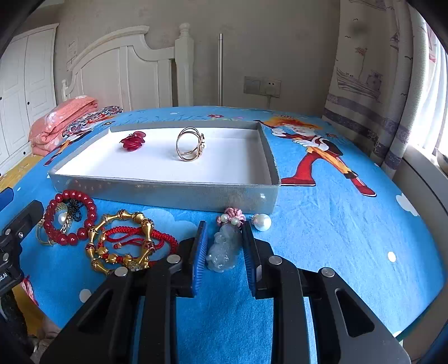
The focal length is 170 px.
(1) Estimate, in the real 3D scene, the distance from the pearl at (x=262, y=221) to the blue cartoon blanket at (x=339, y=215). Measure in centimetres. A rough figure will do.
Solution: 9
